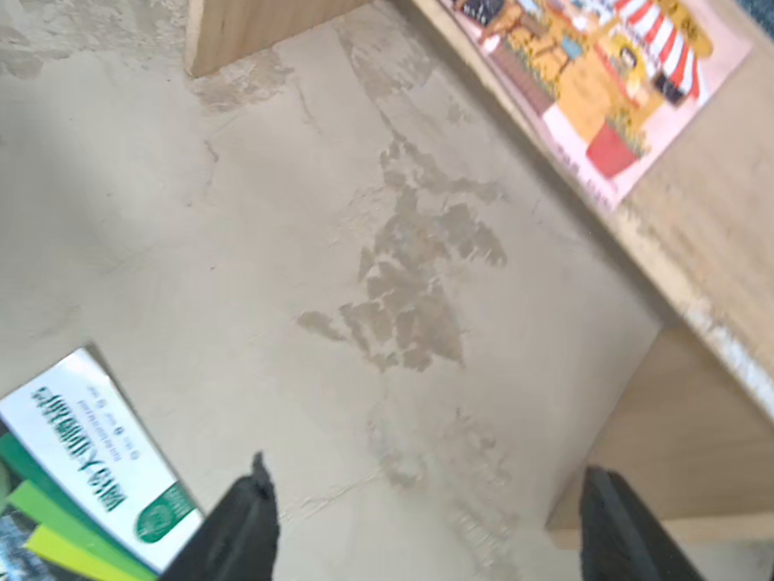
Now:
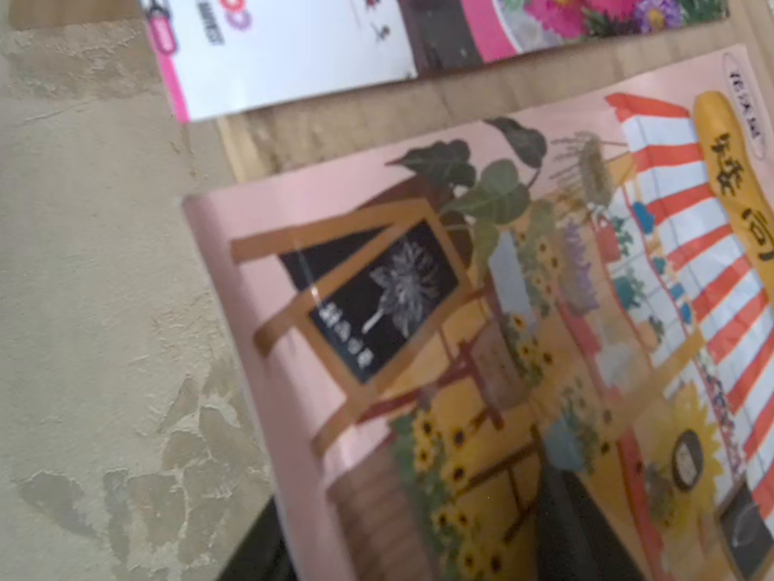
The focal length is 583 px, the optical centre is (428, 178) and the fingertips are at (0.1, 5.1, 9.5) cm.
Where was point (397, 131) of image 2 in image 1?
out of view
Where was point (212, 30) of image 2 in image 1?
out of view
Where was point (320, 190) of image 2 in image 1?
out of view
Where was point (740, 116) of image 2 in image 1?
out of view
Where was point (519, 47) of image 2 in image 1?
out of view
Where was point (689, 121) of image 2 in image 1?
out of view
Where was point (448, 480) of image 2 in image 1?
[528, 52]
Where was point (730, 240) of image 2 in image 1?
out of view
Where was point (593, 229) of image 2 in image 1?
out of view
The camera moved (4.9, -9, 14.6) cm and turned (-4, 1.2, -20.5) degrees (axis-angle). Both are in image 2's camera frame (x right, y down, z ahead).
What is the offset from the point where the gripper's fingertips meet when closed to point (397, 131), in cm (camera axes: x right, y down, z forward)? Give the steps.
Same point in image 1: out of view, so can't triangulate
Depth by eye ≈ 10.1 cm
Right of the camera = (x - centre x) × depth / focal length = (397 - 428) × 10.1 / 583 = -0.5 cm
Down from the camera = (y - centre y) × depth / focal length = (131 - 178) × 10.1 / 583 = -0.8 cm
Offset = (right, down, depth) - fingertips = (-0.5, -0.8, 10.1) - (0.1, 5.1, 9.5) = (-0.6, -5.9, 0.6) cm
If I closed now, would that point be between the fingertips? no
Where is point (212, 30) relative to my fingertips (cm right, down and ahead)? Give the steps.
Same point in image 1: out of view, so can't triangulate
Depth by eye ≈ 8.5 cm
Right of the camera ≈ -3.1 cm
Down from the camera ≈ -2.0 cm
Offset = (right, down, depth) - fingertips = (-3.1, -2.0, 8.5) - (0.1, 5.1, 9.5) = (-3.2, -7.1, -1.0) cm
If I closed now, would that point be between the fingertips? no
